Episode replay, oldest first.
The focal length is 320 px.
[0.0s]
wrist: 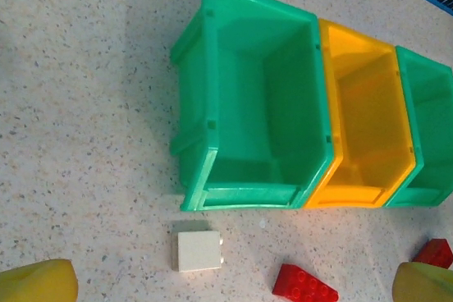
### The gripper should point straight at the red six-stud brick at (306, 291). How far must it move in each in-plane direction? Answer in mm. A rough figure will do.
right: 70 mm, down: 176 mm

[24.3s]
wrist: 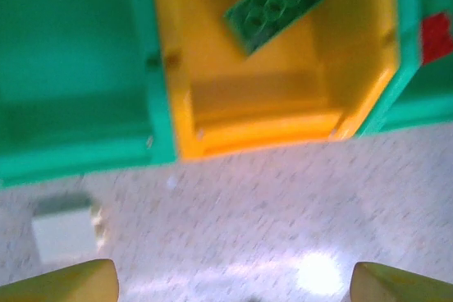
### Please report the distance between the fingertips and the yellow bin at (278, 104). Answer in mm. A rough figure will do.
165 mm

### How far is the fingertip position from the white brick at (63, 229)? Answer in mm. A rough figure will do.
166 mm

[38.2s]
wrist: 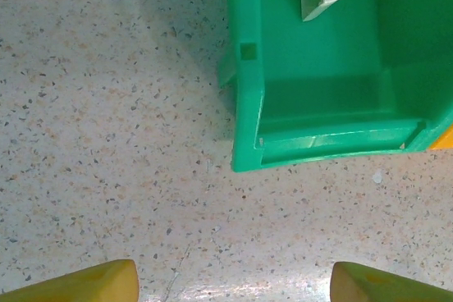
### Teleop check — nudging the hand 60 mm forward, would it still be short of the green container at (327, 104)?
yes

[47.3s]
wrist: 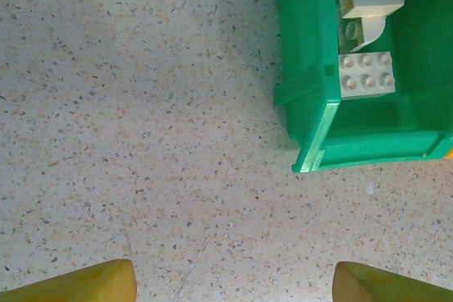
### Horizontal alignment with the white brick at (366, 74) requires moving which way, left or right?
right

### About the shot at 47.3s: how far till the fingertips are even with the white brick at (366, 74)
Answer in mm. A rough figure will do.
176 mm

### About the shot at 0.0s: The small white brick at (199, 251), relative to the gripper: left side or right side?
left

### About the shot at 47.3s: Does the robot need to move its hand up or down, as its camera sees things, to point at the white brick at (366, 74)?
up

